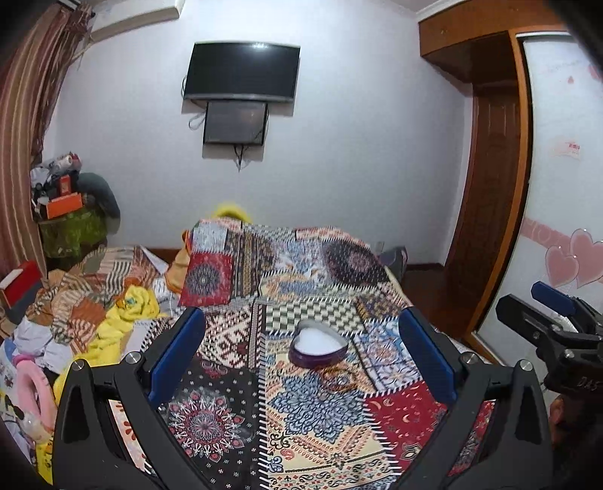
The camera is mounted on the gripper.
Depth reading at the heart-shaped purple tin at pixel (318, 348)? [cm] Format: JSON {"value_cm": 36.2}
distance the wooden door at pixel (486, 196) and the TV at pixel (240, 71)
[cm] Format: JSON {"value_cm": 214.8}
I want to know how far the spot at pixel (191, 347) is from the camera. [cm] Format: JSON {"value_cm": 8.9}
